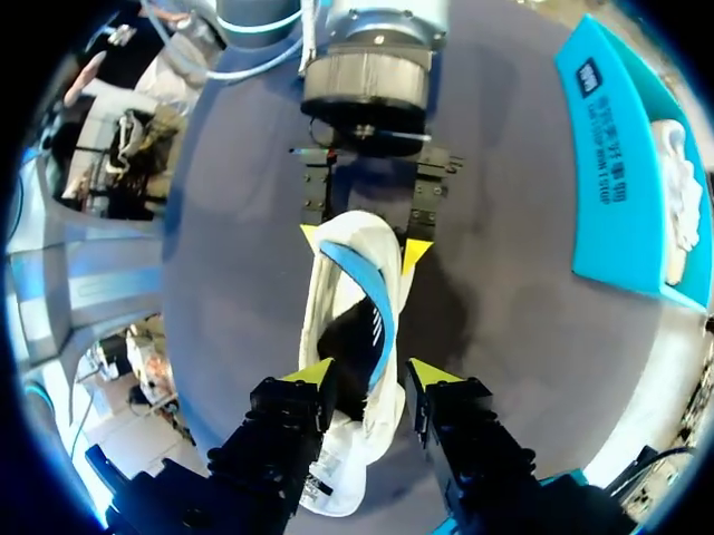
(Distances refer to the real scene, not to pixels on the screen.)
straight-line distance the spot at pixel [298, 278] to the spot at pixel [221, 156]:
230mm
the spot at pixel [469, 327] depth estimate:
238mm
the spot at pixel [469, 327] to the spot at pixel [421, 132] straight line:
200mm
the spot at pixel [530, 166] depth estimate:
208mm
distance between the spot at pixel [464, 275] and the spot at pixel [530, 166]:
157mm
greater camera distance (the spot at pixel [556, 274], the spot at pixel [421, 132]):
The spot at pixel [556, 274]
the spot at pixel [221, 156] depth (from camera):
266mm
